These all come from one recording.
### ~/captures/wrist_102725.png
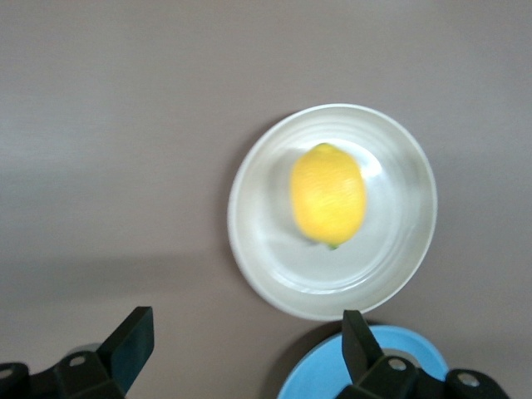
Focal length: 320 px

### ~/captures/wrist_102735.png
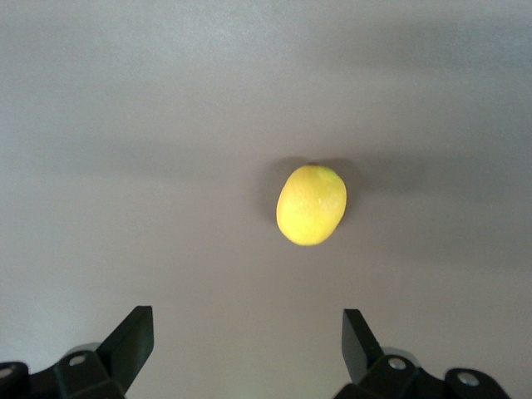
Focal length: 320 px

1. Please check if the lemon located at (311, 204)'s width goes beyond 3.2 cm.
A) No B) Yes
B
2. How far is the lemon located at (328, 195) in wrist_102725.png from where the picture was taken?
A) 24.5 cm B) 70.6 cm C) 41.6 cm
A
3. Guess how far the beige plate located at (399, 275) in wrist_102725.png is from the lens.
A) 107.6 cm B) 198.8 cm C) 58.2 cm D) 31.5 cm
D
